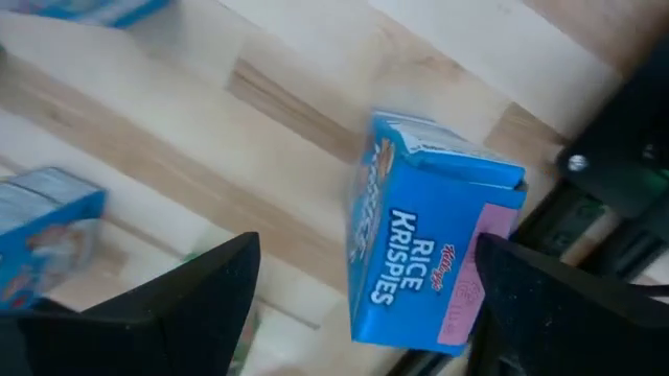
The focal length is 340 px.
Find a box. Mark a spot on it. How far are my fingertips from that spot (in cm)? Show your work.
Where the fingertips would meet: pixel (369, 247), depth ≈ 10.9 cm
Box: pixel (52, 204), depth ≈ 20.4 cm
Forward = object depth - fingertip depth = 20.4 - 10.9 = 9.5 cm
Right of the fingertips ≈ -18.3 cm
Down from the fingertips ≈ -1.0 cm
Distance = sqrt(forward^2 + right^2 + down^2) = sqrt(9.5^2 + (-18.3)^2 + (-1.0)^2) = 20.6 cm
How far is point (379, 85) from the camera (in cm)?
20.3
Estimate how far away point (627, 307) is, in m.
0.062
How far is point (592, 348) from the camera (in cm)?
6.4
